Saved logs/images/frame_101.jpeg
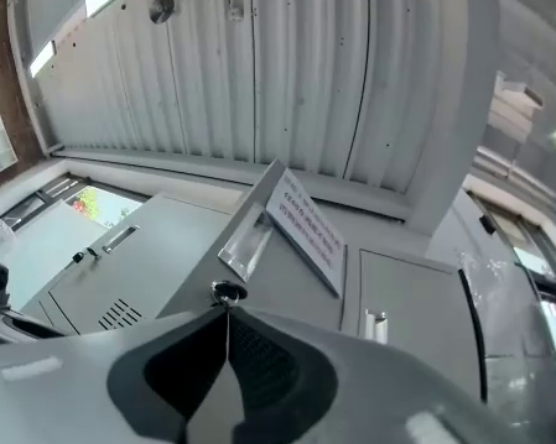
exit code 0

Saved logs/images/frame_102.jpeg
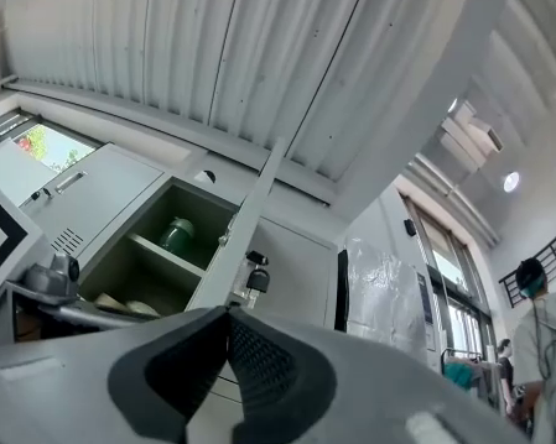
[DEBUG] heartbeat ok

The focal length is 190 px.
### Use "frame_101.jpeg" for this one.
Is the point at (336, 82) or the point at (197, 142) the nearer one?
point at (336, 82)

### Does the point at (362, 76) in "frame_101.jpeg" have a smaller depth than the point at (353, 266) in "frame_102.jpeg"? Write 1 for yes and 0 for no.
0

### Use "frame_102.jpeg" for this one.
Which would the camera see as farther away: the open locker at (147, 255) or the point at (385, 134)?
point at (385, 134)

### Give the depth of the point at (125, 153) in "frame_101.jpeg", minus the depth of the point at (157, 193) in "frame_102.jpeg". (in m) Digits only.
1.18

